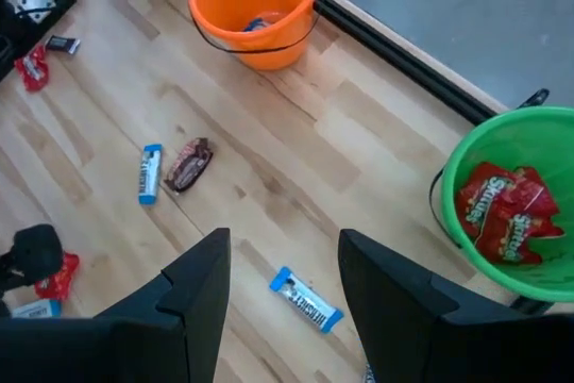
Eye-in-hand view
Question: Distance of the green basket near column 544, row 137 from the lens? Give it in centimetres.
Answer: 33.1

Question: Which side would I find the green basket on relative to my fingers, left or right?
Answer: right

